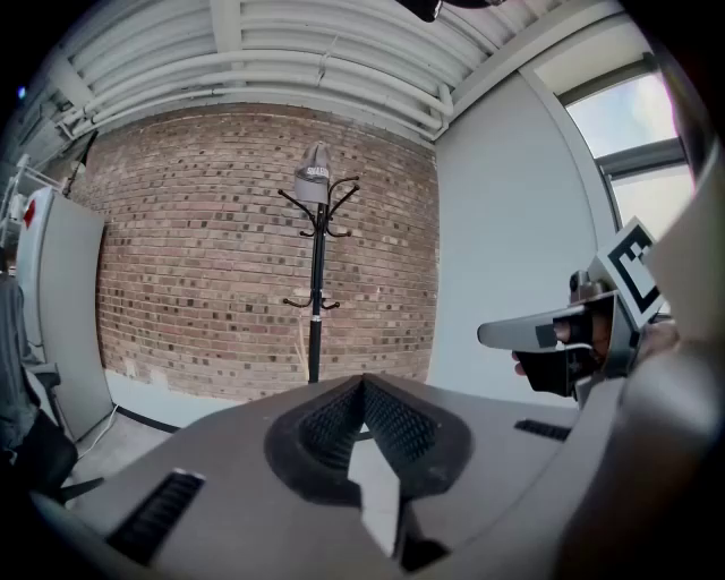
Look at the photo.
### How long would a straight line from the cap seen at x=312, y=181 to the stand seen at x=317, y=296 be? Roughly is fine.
~47 centimetres

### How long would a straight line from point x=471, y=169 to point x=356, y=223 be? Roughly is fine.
~107 centimetres

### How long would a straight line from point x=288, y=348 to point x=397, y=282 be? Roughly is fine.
~87 centimetres

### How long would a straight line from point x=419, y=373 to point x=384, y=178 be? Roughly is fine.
~163 centimetres

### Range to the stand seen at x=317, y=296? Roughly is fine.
~75 centimetres

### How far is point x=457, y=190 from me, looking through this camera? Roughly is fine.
~122 centimetres

